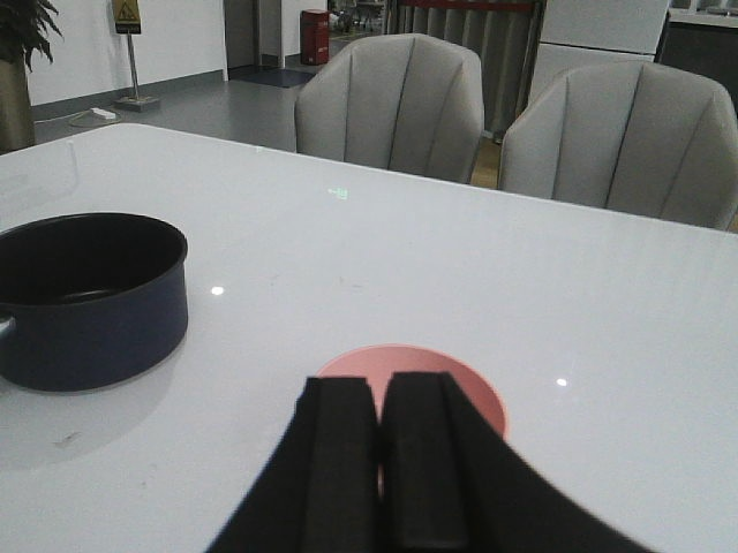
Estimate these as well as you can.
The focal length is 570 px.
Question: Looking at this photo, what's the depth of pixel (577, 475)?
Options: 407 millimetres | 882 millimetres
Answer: 407 millimetres

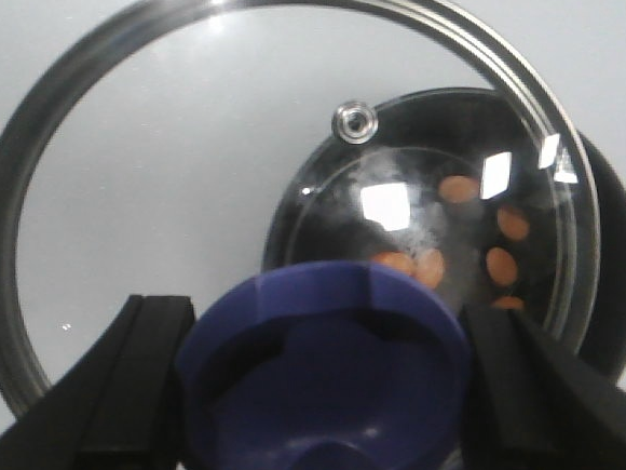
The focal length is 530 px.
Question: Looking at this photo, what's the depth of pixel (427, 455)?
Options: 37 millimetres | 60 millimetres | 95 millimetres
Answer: 95 millimetres

